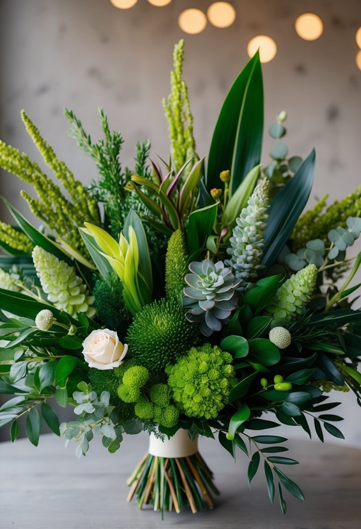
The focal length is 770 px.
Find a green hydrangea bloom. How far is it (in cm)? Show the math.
Pixel: (202, 381)
Opposite edges: (189, 416), (215, 345)
Apparent span = √((215 − 189)² + (416 − 345)²) = 76 px
Real span ≈ 7.4 cm
Distance = focal length × real span / apparent span = 770 × 7.4 / 76 = 75.0 cm
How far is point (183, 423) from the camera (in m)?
0.78
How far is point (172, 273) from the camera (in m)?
0.81
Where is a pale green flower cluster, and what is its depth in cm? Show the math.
Pixel: (179, 114)
Opposite edges: (176, 44), (183, 176)
Apparent span = √((183 − 176)² + (176 − 44)²) = 132 px
Real span ≈ 15.6 cm
Distance = focal length × real span / apparent span = 770 × 15.6 / 132 = 91.0 cm
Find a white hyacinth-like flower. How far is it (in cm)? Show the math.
Pixel: (250, 236)
Opposite edges: (238, 289), (262, 178)
Apparent span = √((262 − 238)² + (289 − 178)²) = 114 px
Real span ≈ 11.6 cm
Distance = focal length × real span / apparent span = 770 × 11.6 / 114 = 78.4 cm
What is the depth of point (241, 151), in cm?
90.5
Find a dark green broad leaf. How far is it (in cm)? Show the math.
Pixel: (238, 128)
Opposite edges: (219, 186), (257, 51)
Apparent span = √((257 − 219)² + (186 − 51)²) = 140 px
Real span ≈ 16.5 cm
Distance = focal length × real span / apparent span = 770 × 16.5 / 140 = 90.8 cm
